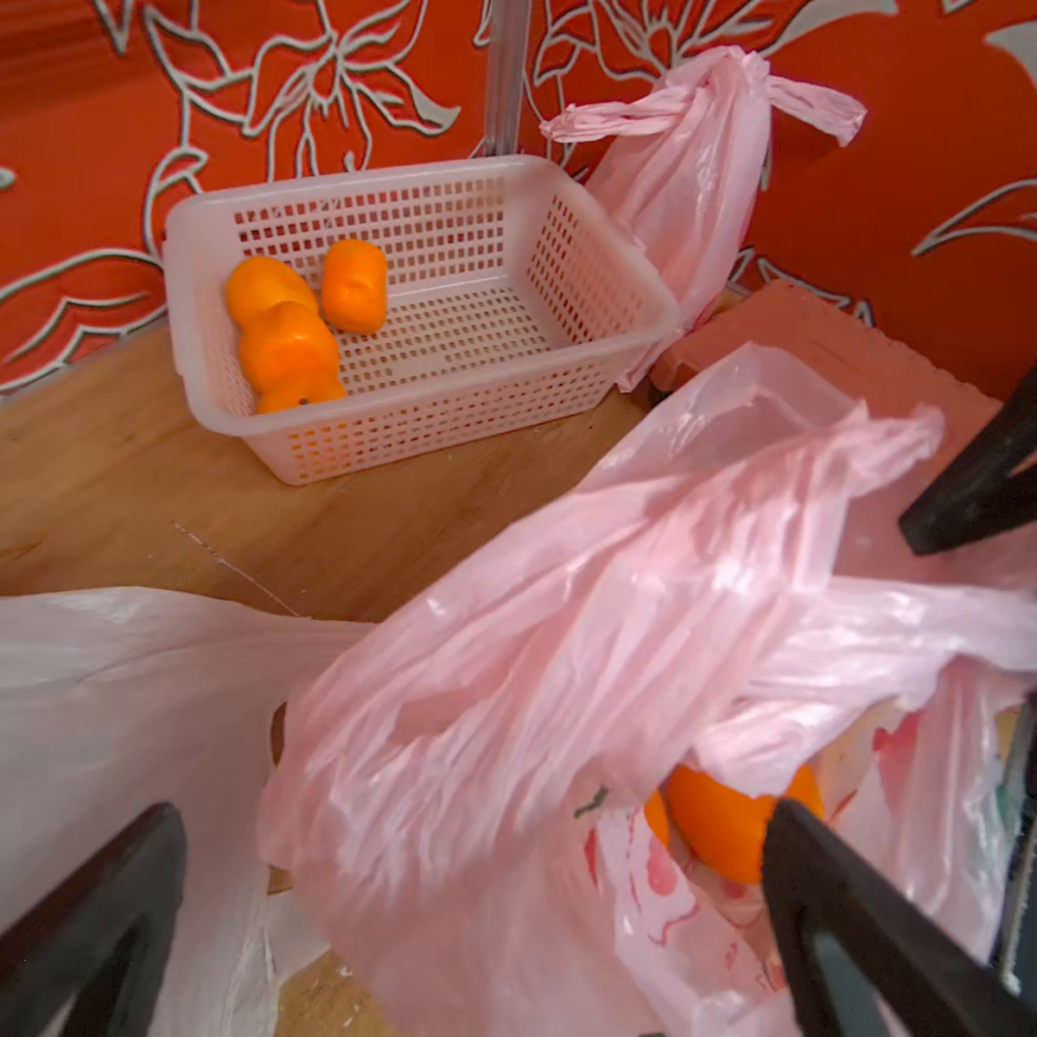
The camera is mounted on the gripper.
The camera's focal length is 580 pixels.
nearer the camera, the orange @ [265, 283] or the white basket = The orange.
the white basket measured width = 0.350 metres.
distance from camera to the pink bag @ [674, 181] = 0.447 metres.
